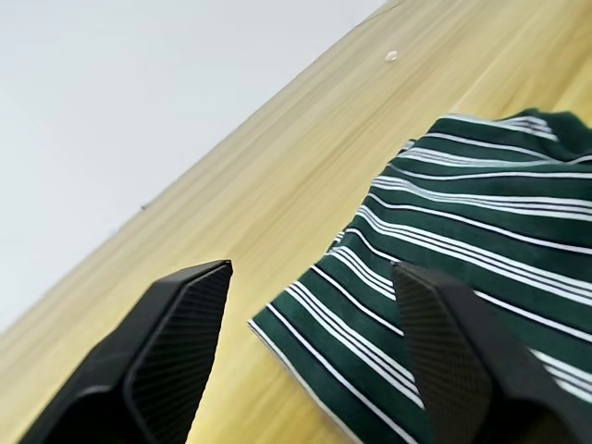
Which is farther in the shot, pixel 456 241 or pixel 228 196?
pixel 228 196

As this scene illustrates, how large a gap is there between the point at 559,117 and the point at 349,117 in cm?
25.6

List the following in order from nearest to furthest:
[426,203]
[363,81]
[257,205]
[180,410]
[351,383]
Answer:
[180,410] < [351,383] < [426,203] < [257,205] < [363,81]

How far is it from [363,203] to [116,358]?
20.2cm

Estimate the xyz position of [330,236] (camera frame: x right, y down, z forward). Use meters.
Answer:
(0.025, -0.003, 0.238)

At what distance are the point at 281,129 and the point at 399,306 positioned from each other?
50.1 centimetres

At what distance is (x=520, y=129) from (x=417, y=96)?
17.2 cm

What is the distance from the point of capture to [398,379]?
131 mm

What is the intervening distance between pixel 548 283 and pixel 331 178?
0.21 metres

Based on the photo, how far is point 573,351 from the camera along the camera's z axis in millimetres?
111

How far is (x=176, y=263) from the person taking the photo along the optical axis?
367 mm

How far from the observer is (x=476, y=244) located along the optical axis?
0.15m

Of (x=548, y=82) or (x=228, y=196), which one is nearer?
(x=548, y=82)

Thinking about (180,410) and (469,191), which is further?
(469,191)

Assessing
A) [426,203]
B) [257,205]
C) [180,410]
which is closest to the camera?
[180,410]

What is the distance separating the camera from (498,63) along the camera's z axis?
30.3 cm

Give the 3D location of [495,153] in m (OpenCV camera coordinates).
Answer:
(0.136, -0.061, 0.196)

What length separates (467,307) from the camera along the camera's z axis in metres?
0.06

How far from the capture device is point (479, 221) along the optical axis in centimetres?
16.1

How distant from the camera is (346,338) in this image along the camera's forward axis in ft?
0.51

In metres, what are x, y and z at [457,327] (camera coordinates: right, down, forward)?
(0.033, 0.018, 0.059)

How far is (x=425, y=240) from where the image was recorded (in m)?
0.17
